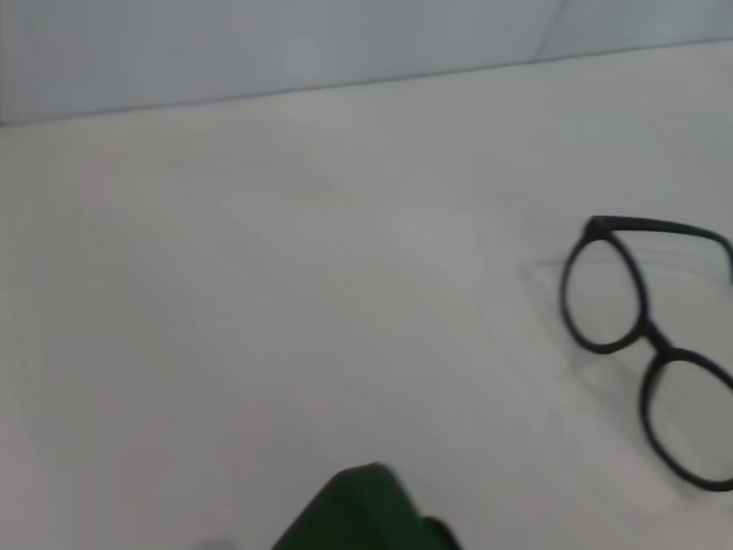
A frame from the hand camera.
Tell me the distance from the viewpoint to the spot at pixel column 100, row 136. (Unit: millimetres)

408 mm

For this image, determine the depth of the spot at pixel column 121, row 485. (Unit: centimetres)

28.4 cm

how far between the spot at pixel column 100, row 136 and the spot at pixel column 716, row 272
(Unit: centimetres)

36.4 cm

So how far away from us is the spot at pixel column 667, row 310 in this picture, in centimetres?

45.5 cm

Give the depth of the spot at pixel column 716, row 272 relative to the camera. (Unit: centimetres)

49.8 cm

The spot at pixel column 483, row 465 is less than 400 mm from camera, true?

yes

